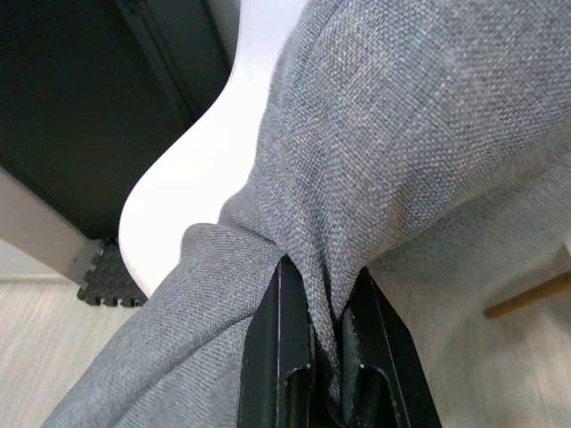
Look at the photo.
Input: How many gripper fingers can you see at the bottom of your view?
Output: Two fingers
Input: Which is the far one, the point at (495, 21) or the point at (484, 211)?
Output: The point at (484, 211).
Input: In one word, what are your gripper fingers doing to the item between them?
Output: Gripping
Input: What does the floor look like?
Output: The floor is pale and looks like light wood.
